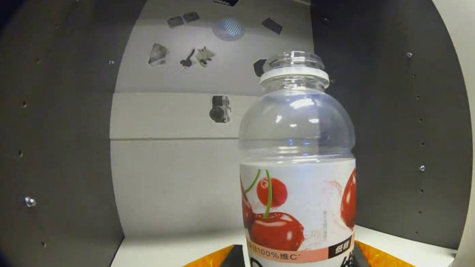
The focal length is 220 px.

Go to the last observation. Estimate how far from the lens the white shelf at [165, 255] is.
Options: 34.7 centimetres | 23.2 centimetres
23.2 centimetres
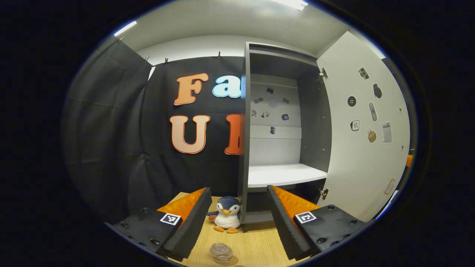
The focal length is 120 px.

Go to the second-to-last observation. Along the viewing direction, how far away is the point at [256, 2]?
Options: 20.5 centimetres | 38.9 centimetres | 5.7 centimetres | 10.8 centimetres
38.9 centimetres
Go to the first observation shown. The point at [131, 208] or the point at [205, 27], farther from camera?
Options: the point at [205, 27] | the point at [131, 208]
the point at [205, 27]
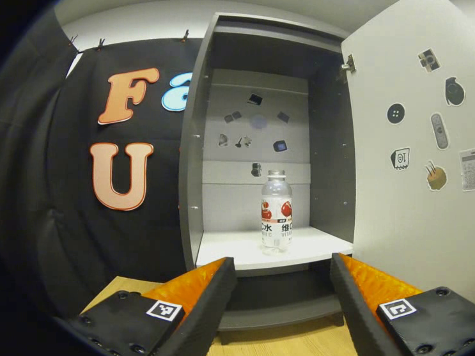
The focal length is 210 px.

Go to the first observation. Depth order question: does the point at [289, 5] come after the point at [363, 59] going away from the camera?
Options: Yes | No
Yes
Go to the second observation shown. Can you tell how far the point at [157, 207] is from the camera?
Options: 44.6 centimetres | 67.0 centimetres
67.0 centimetres
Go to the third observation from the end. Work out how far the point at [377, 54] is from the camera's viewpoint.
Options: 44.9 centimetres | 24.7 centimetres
24.7 centimetres
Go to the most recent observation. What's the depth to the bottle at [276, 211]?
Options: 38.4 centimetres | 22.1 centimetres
38.4 centimetres
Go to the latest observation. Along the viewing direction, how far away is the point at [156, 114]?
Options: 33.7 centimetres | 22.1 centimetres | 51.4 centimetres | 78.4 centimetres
78.4 centimetres
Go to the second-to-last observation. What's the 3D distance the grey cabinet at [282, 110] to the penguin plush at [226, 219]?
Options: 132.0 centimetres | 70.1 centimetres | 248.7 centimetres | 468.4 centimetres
70.1 centimetres
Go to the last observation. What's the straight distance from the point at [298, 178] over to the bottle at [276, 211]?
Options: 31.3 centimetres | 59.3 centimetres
31.3 centimetres
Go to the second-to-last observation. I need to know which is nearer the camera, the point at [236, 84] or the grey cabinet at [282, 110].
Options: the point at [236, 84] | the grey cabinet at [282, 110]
the grey cabinet at [282, 110]
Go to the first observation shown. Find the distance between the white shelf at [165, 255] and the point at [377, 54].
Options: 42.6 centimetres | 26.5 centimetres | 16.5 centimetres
42.6 centimetres
